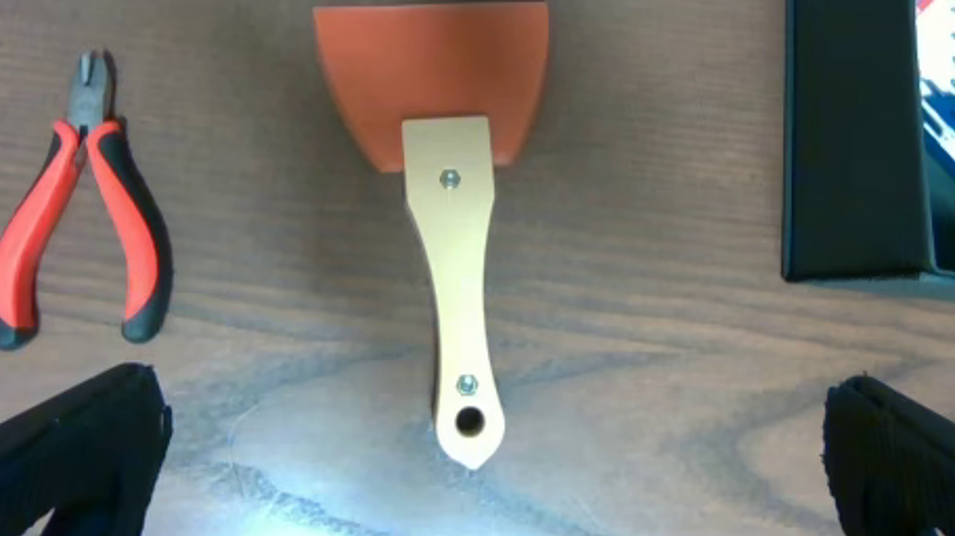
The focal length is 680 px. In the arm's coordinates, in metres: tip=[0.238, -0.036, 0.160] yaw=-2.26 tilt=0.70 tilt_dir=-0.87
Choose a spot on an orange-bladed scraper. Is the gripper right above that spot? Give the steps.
Orange-bladed scraper: at (436, 65)
Where the gripper would land: (426, 358)
Error right in the picture ≈ 0.000 m
Error up in the picture ≈ 0.114 m
Picture right, in the arm's axes = (cos(yaw), sin(yaw)) = (cos(-2.26), sin(-2.26)) = (-0.636, -0.772)
Picture up, in the arm's axes = (-sin(yaw), cos(yaw)) = (0.772, -0.636)
Move = error right · picture right + error up · picture up = 0.000 · (-0.636, -0.772) + 0.114 · (0.772, -0.636) = (0.088, -0.073) m
Target = tip + move = (0.238, -0.036) + (0.088, -0.073) = (0.326, -0.109) m
Distance to move = √(0.088² + (-0.073)²) = 0.114 m
Lined up (within 0.02 m)? 0.114 ≥ 0.02, so no
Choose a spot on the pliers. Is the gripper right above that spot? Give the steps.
Pliers: at (91, 128)
Where the gripper would land: (426, 358)
Error right in the picture ≈ -0.127 m
Error up in the picture ≈ 0.080 m
Picture right, in the arm's axes = (cos(yaw), sin(yaw)) = (cos(-2.26), sin(-2.26)) = (-0.636, -0.772)
Picture up, in the arm's axes = (-sin(yaw), cos(yaw)) = (0.772, -0.636)
Move = error right · picture right + error up · picture up = -0.127 · (-0.636, -0.772) + 0.080 · (0.772, -0.636) = (0.143, 0.047) m
Target = tip + move = (0.238, -0.036) + (0.143, 0.047) = (0.381, 0.011) m
Distance to move = √(0.143² + 0.047²) = 0.151 m
Lined up (within 0.02 m)? 0.151 ≥ 0.02, so no
